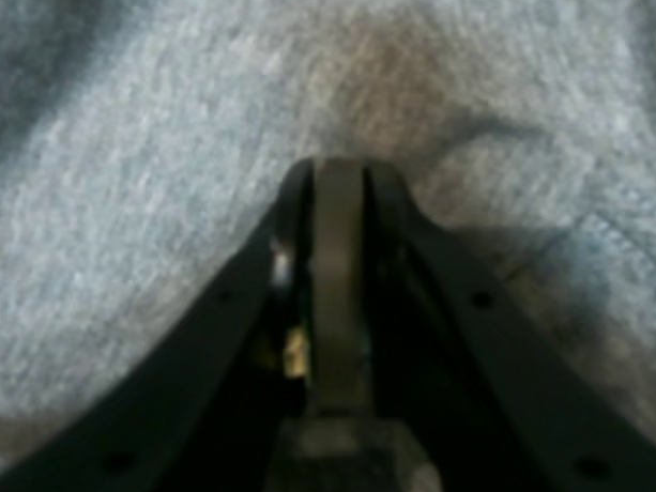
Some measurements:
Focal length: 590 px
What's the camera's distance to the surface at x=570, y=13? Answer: 10.2 centimeters.
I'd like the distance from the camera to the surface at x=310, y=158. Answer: 11.0 centimeters.
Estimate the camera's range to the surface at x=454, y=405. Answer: 7.7 centimeters.
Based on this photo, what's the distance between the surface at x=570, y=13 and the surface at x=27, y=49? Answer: 9.4 centimeters.
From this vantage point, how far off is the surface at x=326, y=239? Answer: 9.2 centimeters.
